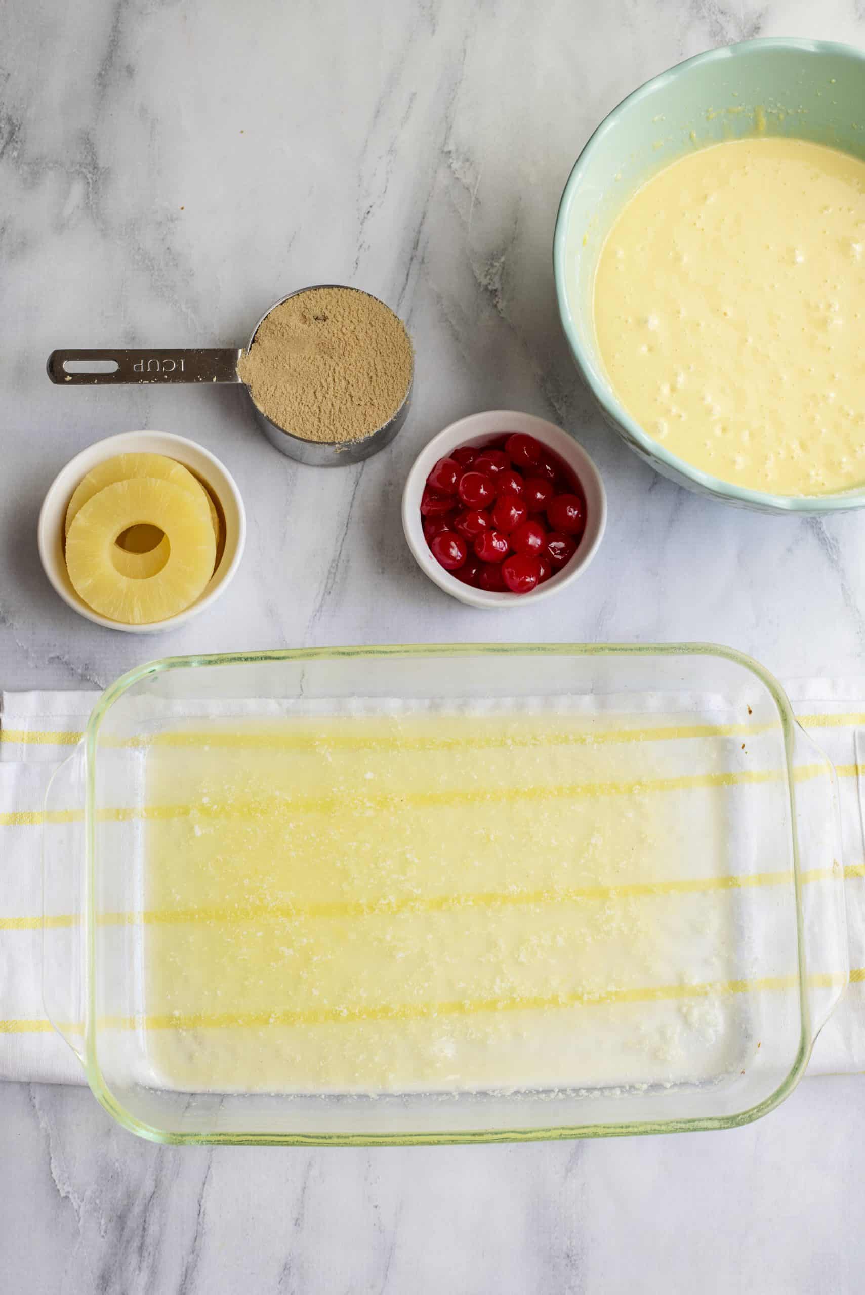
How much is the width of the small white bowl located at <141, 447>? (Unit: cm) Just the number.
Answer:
10.3
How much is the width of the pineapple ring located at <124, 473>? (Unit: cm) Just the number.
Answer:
7.0
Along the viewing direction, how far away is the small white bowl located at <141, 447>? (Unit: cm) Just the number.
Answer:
77.6
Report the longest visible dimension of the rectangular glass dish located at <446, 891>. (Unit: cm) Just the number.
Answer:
38.7
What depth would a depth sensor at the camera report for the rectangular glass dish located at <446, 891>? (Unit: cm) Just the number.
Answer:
74.7
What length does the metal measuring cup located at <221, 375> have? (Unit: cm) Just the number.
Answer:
17.9
